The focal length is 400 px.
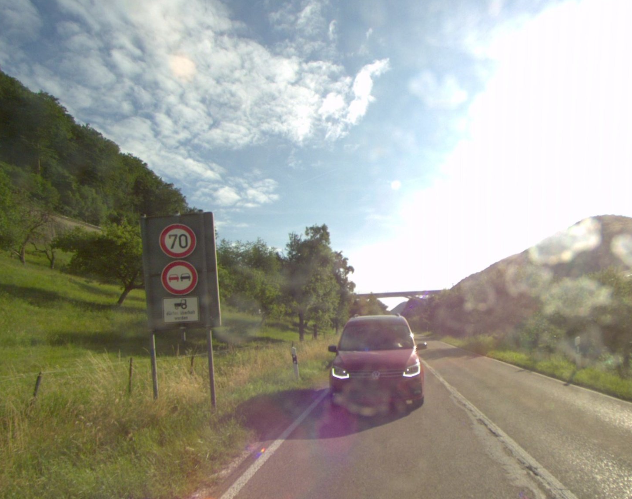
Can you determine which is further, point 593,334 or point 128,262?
point 128,262

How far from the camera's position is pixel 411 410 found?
22.9 feet

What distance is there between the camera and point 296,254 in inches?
1158

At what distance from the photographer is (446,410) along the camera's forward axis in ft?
22.2

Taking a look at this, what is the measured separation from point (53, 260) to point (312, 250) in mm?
61282

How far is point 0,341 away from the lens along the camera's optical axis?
16471mm

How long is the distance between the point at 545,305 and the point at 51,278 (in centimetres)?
3898

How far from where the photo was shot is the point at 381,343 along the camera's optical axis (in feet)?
31.3

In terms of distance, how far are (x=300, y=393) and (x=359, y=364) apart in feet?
8.99

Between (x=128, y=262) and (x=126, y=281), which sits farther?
(x=126, y=281)

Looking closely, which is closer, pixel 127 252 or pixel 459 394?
pixel 459 394

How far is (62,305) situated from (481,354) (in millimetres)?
23552

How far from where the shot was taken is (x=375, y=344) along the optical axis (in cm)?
909

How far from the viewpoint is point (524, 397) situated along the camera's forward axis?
7.39 meters

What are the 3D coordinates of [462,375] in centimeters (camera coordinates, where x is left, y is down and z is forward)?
(-455, 380, 1120)

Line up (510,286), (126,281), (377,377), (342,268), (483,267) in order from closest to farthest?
(377,377) → (510,286) → (483,267) → (126,281) → (342,268)

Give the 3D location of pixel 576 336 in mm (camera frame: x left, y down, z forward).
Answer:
(-10532, 3302, 14057)

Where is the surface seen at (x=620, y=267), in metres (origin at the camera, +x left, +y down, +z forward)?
(-27.94, 1.18, 32.14)

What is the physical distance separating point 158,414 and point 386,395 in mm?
3514

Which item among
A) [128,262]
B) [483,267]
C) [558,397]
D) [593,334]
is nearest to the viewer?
[558,397]

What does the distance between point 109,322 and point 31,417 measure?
62.3ft

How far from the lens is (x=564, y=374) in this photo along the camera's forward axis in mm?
9460

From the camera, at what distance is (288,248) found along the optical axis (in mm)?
29846
